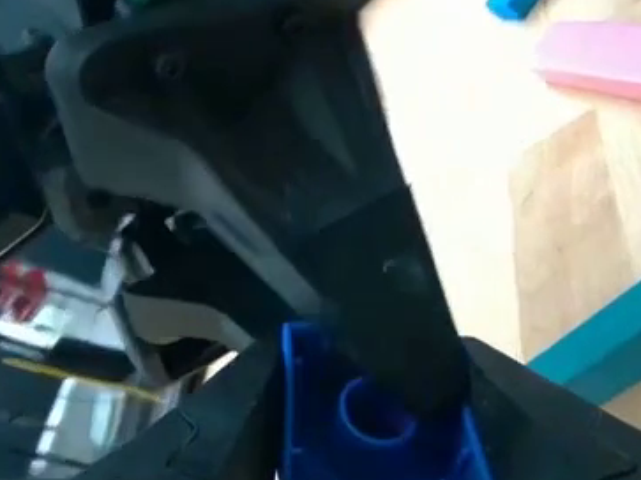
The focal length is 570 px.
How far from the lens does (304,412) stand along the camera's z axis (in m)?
0.09

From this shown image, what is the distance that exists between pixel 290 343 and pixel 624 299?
123 mm

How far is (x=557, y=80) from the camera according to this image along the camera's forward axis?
260mm

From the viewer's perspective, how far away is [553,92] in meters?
0.27

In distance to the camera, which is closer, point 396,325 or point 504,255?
point 396,325

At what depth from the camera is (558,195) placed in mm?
236

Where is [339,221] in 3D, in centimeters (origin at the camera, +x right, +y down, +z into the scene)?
(0.3, -0.3, 9.6)

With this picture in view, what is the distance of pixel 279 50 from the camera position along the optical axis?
4.22 inches

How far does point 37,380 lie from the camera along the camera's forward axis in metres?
2.83

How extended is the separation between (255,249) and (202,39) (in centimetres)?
3.6

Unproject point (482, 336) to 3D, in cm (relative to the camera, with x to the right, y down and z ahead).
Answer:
(6.8, 4.0, 23.8)

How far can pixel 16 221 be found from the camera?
143 mm

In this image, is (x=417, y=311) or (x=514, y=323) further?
(x=514, y=323)

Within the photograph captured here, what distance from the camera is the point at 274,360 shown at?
90mm

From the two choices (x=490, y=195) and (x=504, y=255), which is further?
(x=490, y=195)

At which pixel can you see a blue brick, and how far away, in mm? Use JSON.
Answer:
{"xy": [364, 445], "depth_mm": 89}

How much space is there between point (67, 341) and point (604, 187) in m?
3.09

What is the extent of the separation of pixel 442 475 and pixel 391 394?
0.02 metres
